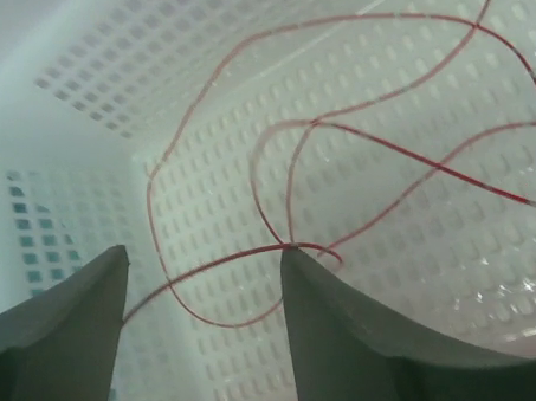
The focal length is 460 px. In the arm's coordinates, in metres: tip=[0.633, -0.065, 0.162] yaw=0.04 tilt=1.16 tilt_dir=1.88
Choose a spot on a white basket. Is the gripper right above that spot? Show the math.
White basket: pixel (78, 116)
Where the gripper would land: (323, 281)
Gap right in the image ≈ -0.133 m
Gap up in the image ≈ 0.104 m
Image right, in the arm's axes = (cos(yaw), sin(yaw)) = (cos(0.04), sin(0.04)) = (0.999, 0.040)
Image up, in the arm's axes = (-sin(yaw), cos(yaw)) = (-0.040, 0.999)
Move = gap right × image right + gap up × image up = -0.133 × (0.999, 0.040) + 0.104 × (-0.040, 0.999) = (-0.137, 0.099) m
Goal = tip + move = (0.633, -0.065) + (-0.137, 0.099) = (0.496, 0.034) m
Distance to move = √((-0.137)² + 0.099²) = 0.169 m
Lined up (within 0.02 m)? 0.169 ≥ 0.02, so no
